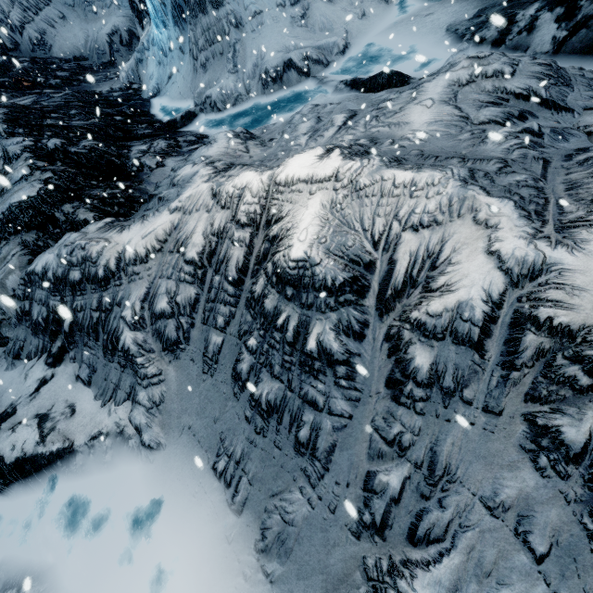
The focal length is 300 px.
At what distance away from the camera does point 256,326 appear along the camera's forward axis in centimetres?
361

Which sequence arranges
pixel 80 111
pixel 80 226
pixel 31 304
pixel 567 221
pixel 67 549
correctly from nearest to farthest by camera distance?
pixel 567 221
pixel 67 549
pixel 31 304
pixel 80 226
pixel 80 111

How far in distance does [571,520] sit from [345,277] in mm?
2332

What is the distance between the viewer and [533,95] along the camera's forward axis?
173 inches

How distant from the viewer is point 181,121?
956 cm

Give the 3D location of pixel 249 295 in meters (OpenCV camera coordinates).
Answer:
(-0.59, -0.02, 3.76)

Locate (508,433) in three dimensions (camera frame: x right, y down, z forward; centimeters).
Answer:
(159, 102, 222)

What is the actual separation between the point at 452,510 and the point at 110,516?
4.41 m

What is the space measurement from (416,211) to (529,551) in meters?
2.75

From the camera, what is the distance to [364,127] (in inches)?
202

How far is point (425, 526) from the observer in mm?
2342

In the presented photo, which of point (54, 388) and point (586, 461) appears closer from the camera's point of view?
point (586, 461)

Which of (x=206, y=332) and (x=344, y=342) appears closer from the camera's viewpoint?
(x=344, y=342)

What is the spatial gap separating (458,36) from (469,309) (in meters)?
7.93

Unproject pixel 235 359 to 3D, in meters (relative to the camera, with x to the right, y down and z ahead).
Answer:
(-0.78, 0.80, 3.79)

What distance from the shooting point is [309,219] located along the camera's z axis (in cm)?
331

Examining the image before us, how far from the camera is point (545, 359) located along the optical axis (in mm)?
2131

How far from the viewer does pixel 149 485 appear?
3998 millimetres

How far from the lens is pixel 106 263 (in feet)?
15.9

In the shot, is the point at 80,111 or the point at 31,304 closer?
the point at 31,304

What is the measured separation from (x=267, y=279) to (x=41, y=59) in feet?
72.4

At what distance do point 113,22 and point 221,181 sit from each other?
18.9 meters

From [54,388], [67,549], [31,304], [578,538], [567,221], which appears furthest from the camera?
[31,304]
